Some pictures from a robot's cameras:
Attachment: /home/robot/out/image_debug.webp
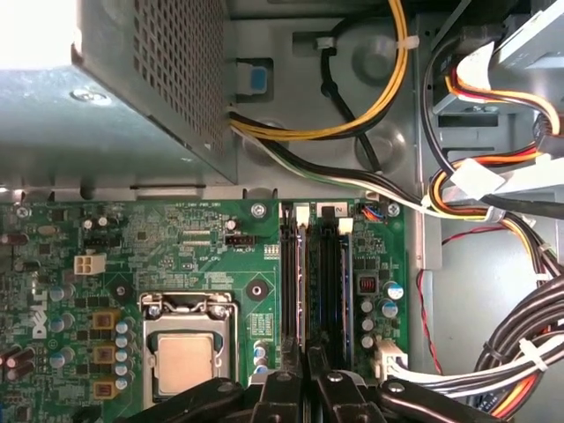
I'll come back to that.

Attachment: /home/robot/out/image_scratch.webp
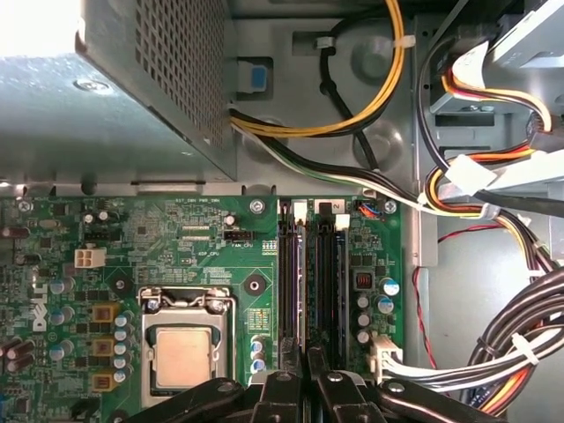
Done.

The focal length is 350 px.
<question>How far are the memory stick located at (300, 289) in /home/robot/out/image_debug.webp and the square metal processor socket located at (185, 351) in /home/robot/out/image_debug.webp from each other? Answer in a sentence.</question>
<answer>The square metal processor socket located at (185, 351) in /home/robot/out/image_debug.webp lies at a distance from the memory stick located at (300, 289) in /home/robot/out/image_debug.webp of about 2.8in.</answer>
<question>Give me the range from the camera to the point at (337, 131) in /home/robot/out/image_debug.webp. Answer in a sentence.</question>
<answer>From the lens, the point at (337, 131) in /home/robot/out/image_debug.webp is about 6.4in away.</answer>
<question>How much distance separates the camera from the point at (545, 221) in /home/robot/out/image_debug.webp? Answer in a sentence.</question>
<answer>In camera coordinates, the point at (545, 221) in /home/robot/out/image_debug.webp has a depth of 7.6in.</answer>
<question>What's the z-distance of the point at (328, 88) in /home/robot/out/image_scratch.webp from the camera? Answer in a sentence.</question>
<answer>The distance from the camera to the point at (328, 88) in /home/robot/out/image_scratch.webp is 8.0in.</answer>
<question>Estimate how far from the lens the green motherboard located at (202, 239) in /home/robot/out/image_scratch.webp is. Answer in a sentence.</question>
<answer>The camera depth at the green motherboard located at (202, 239) in /home/robot/out/image_scratch.webp is 7.6in.</answer>
